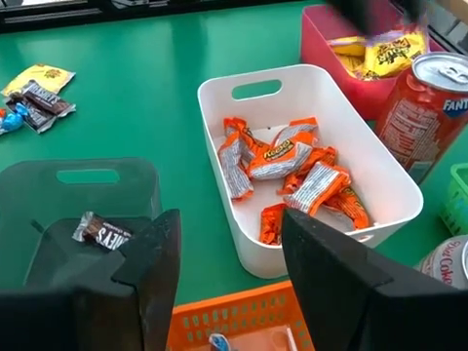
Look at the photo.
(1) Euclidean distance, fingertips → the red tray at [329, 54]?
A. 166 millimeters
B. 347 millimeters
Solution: B. 347 millimeters
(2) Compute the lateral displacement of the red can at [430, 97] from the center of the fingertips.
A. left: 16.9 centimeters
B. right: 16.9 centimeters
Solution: B. right: 16.9 centimeters
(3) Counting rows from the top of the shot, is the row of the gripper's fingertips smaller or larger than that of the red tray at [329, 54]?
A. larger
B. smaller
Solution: A. larger
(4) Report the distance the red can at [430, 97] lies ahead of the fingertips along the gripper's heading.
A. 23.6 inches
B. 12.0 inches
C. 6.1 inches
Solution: C. 6.1 inches
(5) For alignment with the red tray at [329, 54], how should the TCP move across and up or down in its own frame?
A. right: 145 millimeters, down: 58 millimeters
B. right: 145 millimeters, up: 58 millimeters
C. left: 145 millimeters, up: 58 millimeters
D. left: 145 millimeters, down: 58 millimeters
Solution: B. right: 145 millimeters, up: 58 millimeters
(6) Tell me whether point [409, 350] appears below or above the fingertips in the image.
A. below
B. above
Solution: A. below
